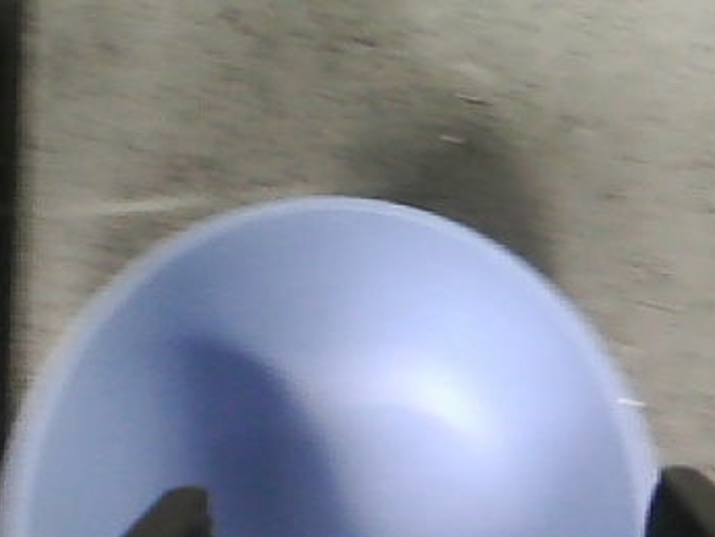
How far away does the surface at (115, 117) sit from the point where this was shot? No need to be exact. 14in.
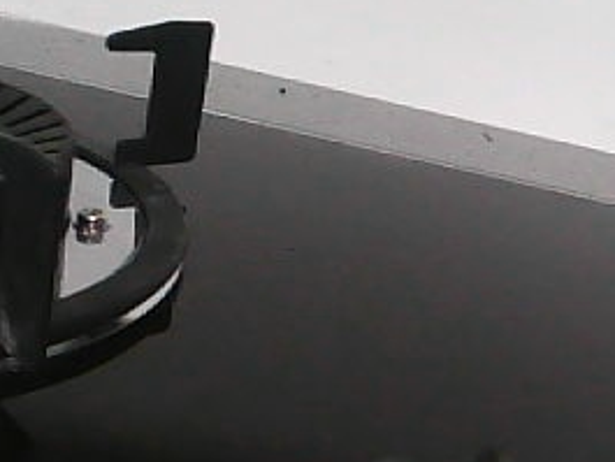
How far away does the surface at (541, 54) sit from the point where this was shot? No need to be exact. 22in.
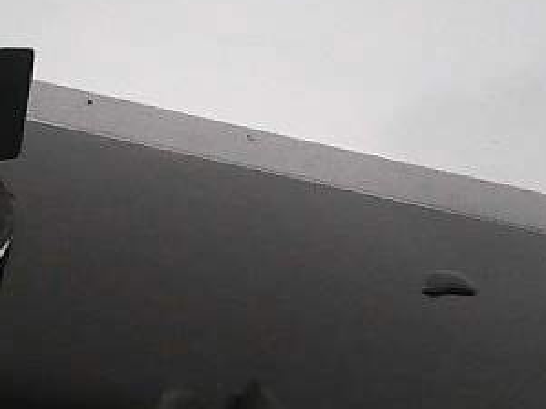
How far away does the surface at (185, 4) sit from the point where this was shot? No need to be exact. 22in.
